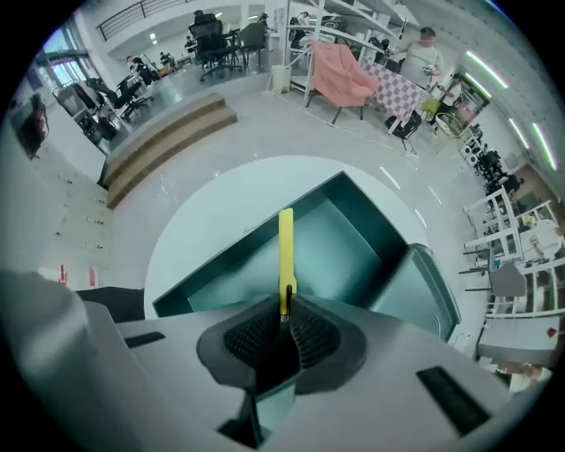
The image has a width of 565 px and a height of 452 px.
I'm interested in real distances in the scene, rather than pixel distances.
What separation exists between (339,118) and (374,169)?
99.3 centimetres

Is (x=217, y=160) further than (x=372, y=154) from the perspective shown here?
No

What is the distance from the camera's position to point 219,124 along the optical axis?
1244 mm

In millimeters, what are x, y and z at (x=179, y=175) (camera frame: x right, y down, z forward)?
(-1074, -547, 1067)

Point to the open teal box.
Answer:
[349,256]

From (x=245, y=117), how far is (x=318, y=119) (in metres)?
0.955

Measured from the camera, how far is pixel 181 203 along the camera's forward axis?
978 mm

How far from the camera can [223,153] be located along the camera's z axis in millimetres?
1176

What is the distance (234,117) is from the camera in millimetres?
1294

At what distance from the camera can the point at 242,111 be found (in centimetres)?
144.6

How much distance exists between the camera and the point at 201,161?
3.716 feet

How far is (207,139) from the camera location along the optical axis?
1236 millimetres

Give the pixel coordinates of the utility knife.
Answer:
(286, 252)

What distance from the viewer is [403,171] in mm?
1322

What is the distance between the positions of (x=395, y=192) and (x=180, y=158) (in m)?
2.406

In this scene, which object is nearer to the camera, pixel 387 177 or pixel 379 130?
pixel 387 177

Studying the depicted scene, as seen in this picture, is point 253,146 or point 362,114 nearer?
point 253,146

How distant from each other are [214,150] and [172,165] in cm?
49.9

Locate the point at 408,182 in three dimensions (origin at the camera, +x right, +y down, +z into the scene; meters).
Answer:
(1.518, -0.598, 1.277)
